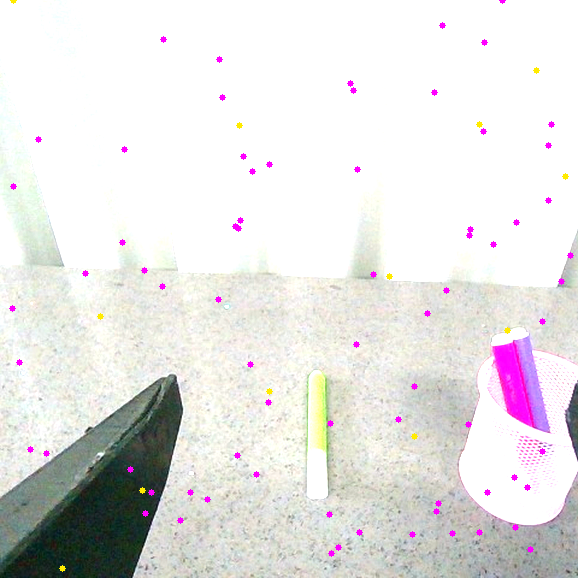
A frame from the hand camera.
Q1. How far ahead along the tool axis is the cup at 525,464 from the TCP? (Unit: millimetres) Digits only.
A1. 147

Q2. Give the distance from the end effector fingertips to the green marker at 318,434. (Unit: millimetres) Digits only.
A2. 327

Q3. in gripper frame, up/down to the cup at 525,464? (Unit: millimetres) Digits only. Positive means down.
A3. 193

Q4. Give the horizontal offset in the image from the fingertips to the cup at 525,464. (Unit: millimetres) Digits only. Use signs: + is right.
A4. 127

